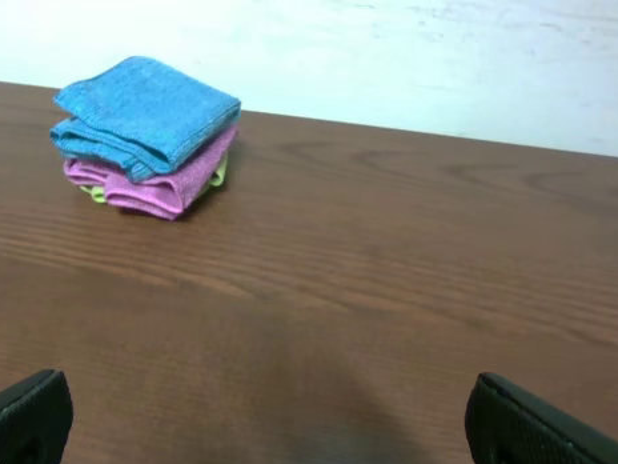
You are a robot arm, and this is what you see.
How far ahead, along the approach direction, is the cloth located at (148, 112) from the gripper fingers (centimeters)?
Roughly 31.8 centimeters ahead of the tips.

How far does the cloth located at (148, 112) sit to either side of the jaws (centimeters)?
Roughly 10.3 centimeters left.

